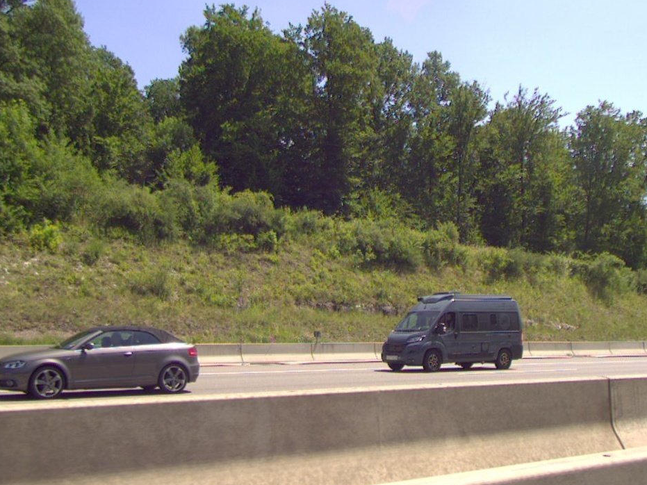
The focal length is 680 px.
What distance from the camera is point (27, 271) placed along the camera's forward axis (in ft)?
100

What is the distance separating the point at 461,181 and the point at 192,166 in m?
38.9

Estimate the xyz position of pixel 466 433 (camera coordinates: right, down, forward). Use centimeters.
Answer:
(125, 161, 594)

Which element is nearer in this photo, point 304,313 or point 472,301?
point 472,301

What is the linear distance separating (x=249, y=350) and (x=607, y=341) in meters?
32.7

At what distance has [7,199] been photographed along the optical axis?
33648 millimetres

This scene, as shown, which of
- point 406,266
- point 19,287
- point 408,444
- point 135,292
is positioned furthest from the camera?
point 406,266

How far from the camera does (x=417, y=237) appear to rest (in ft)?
160

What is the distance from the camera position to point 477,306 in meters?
24.6

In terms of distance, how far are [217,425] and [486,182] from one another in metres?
66.4

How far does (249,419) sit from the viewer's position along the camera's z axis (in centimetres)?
482

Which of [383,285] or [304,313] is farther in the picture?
[383,285]

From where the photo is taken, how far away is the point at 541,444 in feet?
20.9

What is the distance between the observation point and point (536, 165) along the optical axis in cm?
7363

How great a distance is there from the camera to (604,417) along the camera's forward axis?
7087 millimetres

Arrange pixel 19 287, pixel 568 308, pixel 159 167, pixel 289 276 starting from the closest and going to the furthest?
pixel 19 287, pixel 289 276, pixel 568 308, pixel 159 167

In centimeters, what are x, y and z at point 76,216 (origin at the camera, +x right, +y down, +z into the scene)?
(-1331, -134, 3637)

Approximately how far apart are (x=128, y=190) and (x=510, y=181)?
40.2 meters

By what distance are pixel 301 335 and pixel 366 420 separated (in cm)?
2877

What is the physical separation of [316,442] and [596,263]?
54141 millimetres

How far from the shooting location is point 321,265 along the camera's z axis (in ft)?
136

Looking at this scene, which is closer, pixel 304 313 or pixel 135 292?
pixel 135 292

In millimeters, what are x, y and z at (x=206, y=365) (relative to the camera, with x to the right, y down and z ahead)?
(-2544, 2555, 14577)
